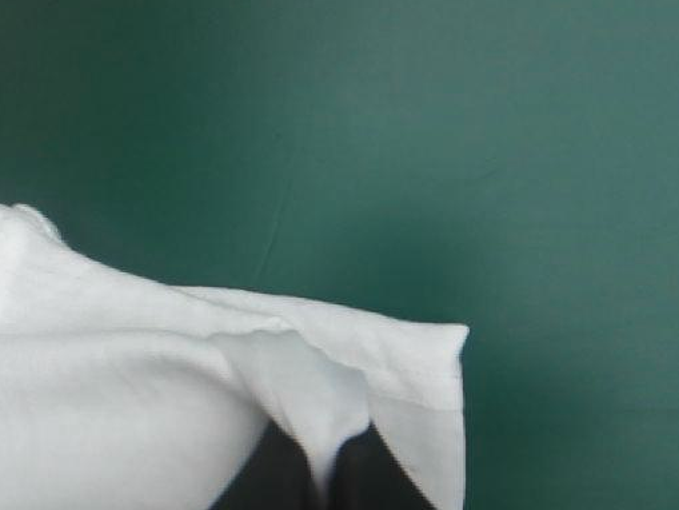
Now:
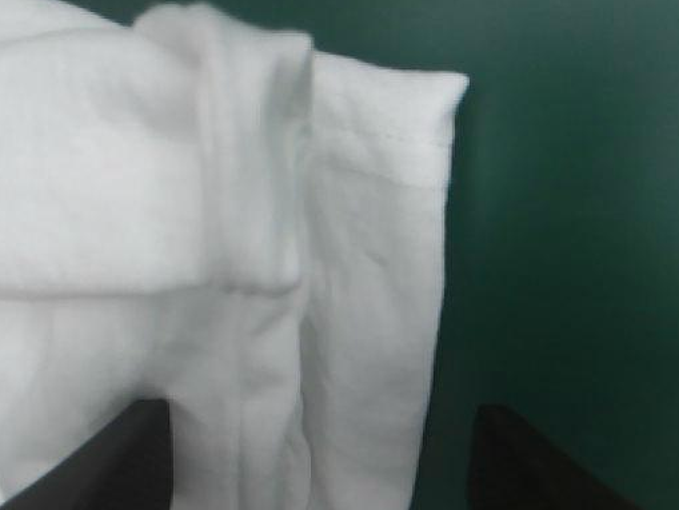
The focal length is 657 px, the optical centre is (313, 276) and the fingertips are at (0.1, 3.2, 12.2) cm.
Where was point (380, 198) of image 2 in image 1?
[412, 419]
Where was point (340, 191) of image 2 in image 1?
[376, 414]
